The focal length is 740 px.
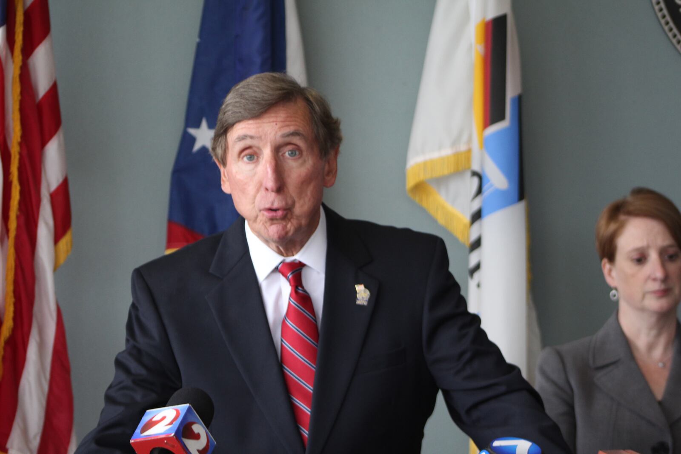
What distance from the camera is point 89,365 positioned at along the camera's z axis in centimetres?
329

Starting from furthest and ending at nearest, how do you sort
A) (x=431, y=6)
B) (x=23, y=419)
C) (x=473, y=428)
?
1. (x=431, y=6)
2. (x=23, y=419)
3. (x=473, y=428)

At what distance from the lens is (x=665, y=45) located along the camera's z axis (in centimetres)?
363

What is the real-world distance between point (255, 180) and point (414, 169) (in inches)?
60.2

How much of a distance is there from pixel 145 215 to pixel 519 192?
1.65 meters

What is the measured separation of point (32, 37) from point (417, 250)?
6.17 ft

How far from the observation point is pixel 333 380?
176 centimetres

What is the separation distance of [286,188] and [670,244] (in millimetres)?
1313

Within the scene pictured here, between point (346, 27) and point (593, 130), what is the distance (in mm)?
1290

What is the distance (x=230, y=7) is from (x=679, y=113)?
87.7 inches

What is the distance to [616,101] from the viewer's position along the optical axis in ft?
11.8

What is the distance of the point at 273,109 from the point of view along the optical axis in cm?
185

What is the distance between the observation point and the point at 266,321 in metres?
1.82

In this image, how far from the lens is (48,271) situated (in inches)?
114

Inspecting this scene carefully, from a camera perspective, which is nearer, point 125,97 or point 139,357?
point 139,357

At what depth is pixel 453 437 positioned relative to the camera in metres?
3.52

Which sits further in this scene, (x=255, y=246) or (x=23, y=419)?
(x=23, y=419)

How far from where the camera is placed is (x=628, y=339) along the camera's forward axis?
2.40m

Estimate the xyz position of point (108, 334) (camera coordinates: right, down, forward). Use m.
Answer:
(-1.04, 0.48, 3.29)

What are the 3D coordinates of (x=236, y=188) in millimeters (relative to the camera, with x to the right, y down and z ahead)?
(-263, -97, 1870)

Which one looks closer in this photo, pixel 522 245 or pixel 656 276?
pixel 656 276

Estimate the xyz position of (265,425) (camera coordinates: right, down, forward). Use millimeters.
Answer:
(-176, 467, 1735)

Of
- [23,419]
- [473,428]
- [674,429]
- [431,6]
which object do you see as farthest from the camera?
[431,6]
